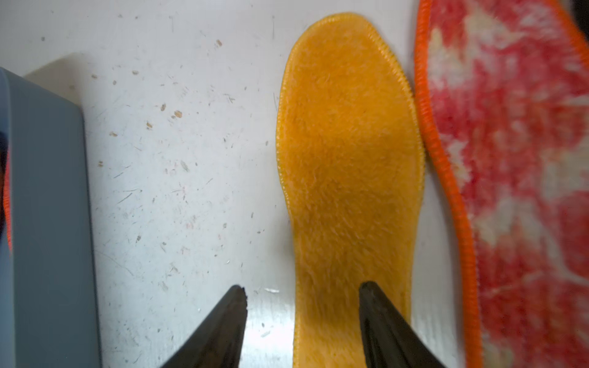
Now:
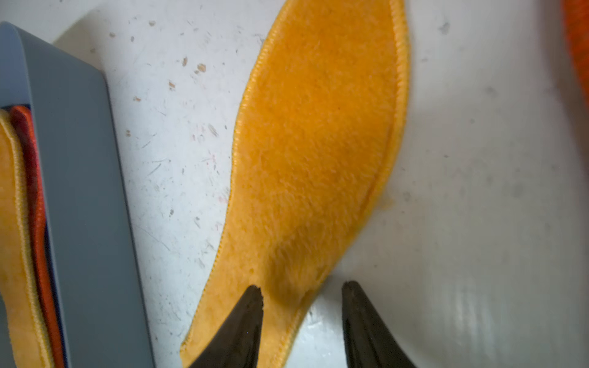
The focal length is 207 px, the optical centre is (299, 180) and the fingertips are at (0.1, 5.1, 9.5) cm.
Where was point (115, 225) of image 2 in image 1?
[78, 251]
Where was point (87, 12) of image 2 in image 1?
[71, 53]
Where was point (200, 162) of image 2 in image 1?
[170, 192]
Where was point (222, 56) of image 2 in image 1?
[197, 107]
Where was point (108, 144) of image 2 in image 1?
[79, 173]
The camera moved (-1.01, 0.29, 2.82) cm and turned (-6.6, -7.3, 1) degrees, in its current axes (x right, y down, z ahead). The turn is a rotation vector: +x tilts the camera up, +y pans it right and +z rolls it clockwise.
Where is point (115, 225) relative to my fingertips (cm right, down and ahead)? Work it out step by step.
Same point in image 1: (78, 251)
Lens distortion: small
Corrected for the turn = (78, 251) rotated by (6.6, 7.3, -1) degrees = (134, 222)
Shift in x = 134 - 115 = 19 px
Pixels from centre = 134 - 299 = -165 px
Depth = (focal length * move right - pixels from centre * move ahead) / shift = (207 * (-1.01) - (-165) * 2.82) / 19 = (-209.07 - (-465.3)) / 19 = 256.23 / 19 = 13.5 cm
Right of the camera ~ -12.1 cm
Down from the camera ~ 2.8 cm
Offset = (right, down, depth) - fingertips = (-12.1, 2.8, 13.5) - (0.1, 5.1, 9.5) = (-12.2, -2.3, 4.0) cm
Between the fingers? no
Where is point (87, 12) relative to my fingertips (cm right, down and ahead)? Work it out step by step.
Same point in image 1: (71, 53)
Lens distortion: small
Corrected for the turn = (71, 53) rotated by (6.6, 7.3, -1) degrees = (107, 40)
Shift in y = 40 - 12 = 28 px
Pixels from centre = 40 - 180 = -140 px
Depth = (focal length * move down - pixels from centre * move ahead) / shift = (207 * 0.29 - (-140) * 2.82) / 28 = (60.03 - (-394.8)) / 28 = 454.83 / 28 = 16.2 cm
Right of the camera ~ -16.7 cm
Down from the camera ~ -12.3 cm
Offset = (right, down, depth) - fingertips = (-16.7, -12.3, 16.2) - (0.1, 5.1, 9.5) = (-16.8, -17.4, 6.7) cm
Between the fingers? no
